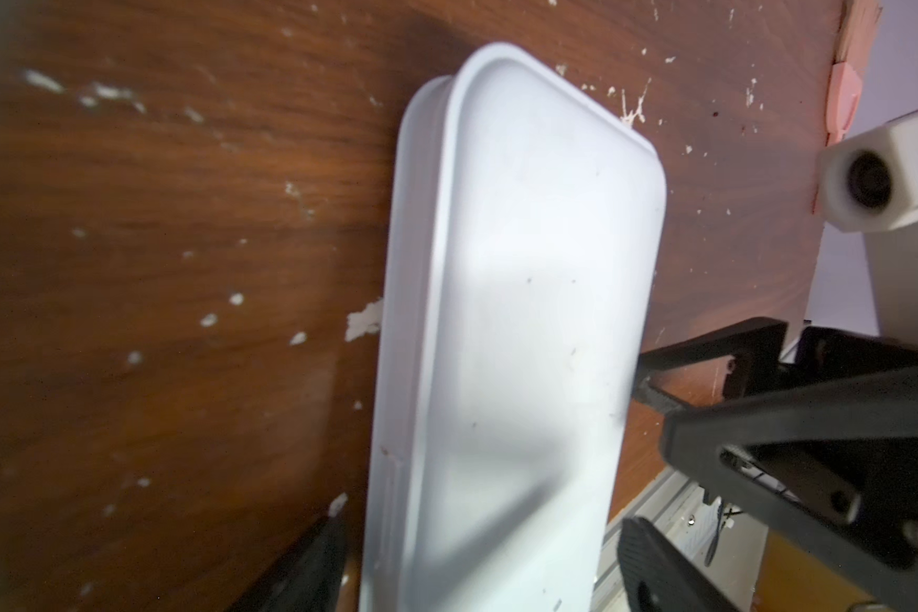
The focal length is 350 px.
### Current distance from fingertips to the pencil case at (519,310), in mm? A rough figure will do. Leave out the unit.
53

